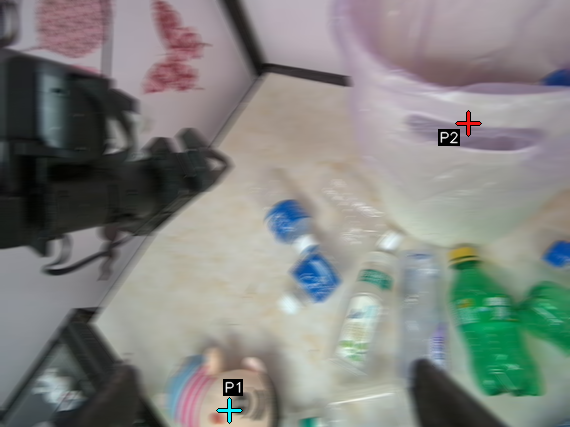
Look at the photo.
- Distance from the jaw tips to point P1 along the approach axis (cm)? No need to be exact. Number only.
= 15
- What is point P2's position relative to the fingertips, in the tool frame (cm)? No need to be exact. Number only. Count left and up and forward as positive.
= (-13, 6, 13)
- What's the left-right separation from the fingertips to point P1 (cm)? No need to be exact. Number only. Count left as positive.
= 5
